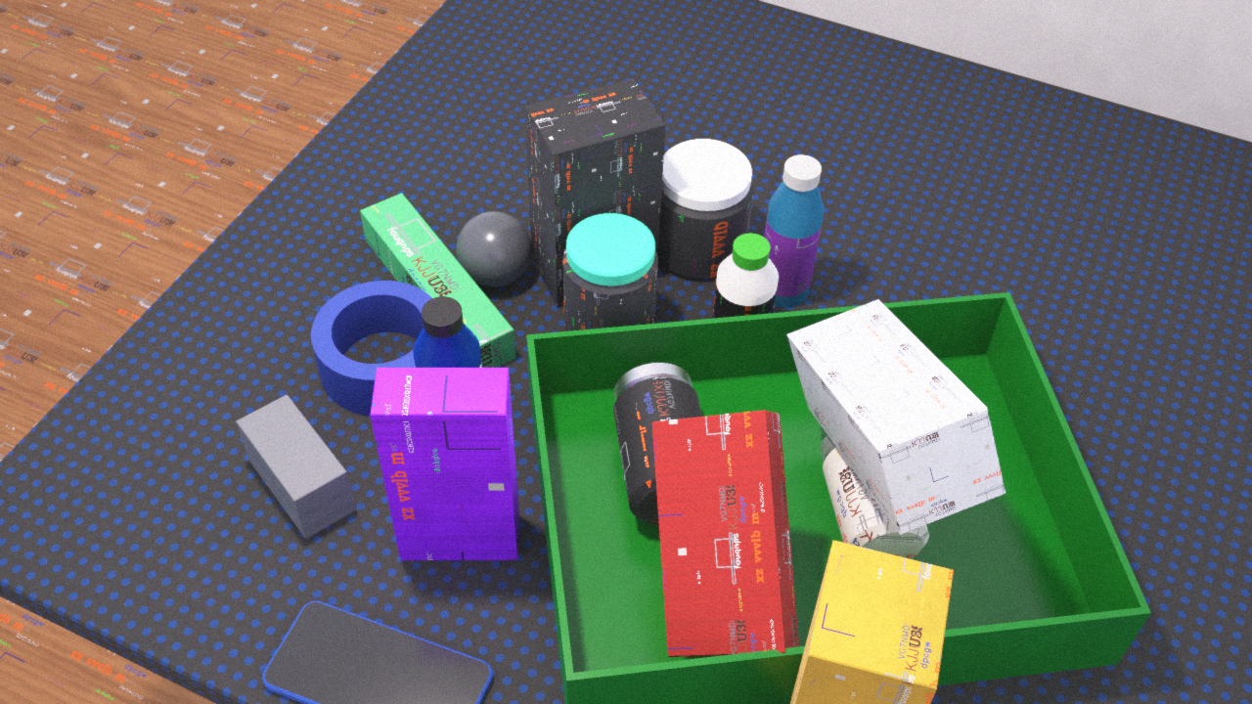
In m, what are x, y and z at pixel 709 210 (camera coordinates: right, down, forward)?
(0.072, -0.121, 1.125)

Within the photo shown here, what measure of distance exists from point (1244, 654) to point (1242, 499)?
14.2cm

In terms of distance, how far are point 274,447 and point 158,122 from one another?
5.046 ft

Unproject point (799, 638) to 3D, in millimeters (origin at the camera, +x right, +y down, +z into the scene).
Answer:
(126, 208, 956)

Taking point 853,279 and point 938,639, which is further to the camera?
point 853,279

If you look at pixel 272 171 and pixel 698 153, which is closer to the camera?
pixel 698 153

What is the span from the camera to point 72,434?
1.064 metres

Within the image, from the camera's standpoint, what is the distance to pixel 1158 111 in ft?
4.441

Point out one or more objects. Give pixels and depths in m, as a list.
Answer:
- box (435, 273): 1.136 m

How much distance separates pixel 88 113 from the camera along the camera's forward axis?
2.354 metres

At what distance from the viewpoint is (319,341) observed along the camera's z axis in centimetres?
107.0

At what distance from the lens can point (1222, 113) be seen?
1324mm

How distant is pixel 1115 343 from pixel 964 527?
255 millimetres

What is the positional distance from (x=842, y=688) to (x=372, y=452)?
477 mm

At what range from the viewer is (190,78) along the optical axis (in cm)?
242.4

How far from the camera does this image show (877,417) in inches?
34.58

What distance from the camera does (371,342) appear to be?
1.134 meters

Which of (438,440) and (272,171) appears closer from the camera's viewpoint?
(438,440)
